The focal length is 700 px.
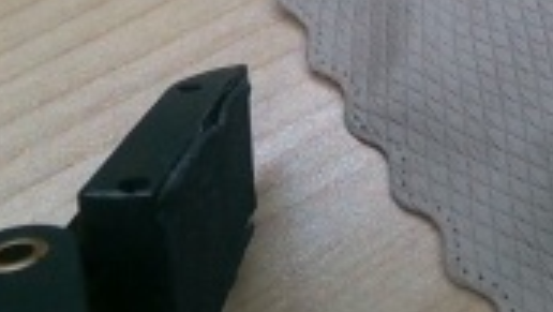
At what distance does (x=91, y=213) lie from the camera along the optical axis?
0.227 ft

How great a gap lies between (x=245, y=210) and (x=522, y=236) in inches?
1.62

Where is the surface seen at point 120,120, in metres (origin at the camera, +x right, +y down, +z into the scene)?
(-0.025, -0.006, 0.119)

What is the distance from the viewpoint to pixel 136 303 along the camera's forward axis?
0.235ft

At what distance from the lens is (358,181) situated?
10.9cm

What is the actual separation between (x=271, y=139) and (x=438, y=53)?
3.2 centimetres

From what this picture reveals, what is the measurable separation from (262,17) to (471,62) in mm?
38

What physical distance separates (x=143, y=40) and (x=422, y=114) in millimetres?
50

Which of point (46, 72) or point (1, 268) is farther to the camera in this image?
point (46, 72)

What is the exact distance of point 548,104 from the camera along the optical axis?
0.110 metres

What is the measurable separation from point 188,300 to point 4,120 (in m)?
0.062

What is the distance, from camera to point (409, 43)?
0.118 m

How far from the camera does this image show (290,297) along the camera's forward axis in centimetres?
10.3

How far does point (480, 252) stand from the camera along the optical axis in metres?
0.102

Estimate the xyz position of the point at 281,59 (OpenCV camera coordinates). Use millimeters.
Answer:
(1, -17, 120)

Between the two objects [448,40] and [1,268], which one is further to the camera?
[448,40]

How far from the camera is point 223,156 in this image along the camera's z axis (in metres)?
0.084

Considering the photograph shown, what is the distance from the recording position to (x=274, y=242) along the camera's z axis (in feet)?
0.351

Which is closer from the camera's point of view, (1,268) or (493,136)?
(1,268)

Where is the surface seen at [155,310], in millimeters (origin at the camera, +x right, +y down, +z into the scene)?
(-11, 15, 71)
